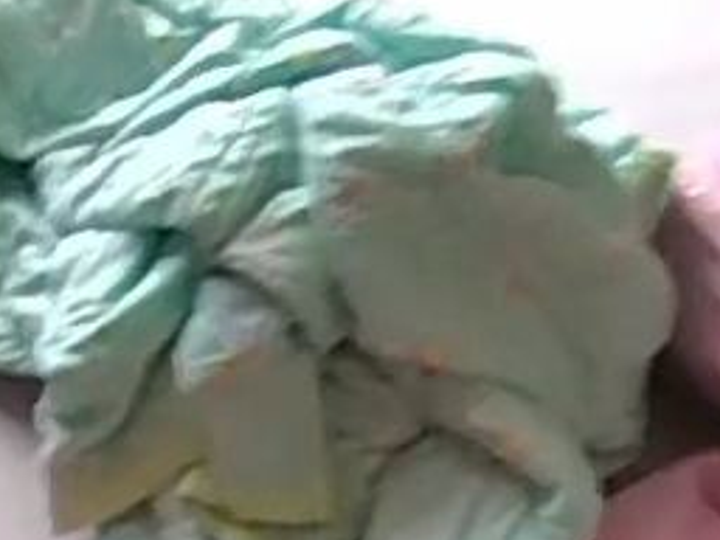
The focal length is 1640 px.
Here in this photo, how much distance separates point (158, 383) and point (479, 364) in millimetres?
163

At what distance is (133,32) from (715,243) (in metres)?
0.412

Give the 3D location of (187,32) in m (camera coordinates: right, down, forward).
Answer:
(-0.112, -0.153, 1.060)

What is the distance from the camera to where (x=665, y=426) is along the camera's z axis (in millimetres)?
881

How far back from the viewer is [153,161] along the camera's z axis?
0.891m

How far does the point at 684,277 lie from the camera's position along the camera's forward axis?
34.51 inches

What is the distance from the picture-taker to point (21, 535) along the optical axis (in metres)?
0.838

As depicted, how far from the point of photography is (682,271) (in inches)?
34.59

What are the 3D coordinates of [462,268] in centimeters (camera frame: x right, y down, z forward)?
(4.7, 0.0, 76.8)

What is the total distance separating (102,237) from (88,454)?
126 millimetres

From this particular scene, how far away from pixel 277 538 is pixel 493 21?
1.038m

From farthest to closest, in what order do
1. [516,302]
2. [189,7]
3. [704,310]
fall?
[189,7], [704,310], [516,302]

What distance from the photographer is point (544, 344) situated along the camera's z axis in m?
0.773

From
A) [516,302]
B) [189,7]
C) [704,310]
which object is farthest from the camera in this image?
[189,7]

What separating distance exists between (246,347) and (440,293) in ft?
0.333

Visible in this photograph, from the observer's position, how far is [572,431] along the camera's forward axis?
77.5 cm

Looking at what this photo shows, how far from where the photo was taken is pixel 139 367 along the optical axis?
81.7 cm

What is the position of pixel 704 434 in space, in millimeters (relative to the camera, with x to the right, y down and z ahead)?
(177, 86, 872)

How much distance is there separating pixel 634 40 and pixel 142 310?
1.181 m

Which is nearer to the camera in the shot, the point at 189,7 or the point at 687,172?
the point at 687,172

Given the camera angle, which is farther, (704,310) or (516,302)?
(704,310)

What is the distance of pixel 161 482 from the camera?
798 millimetres
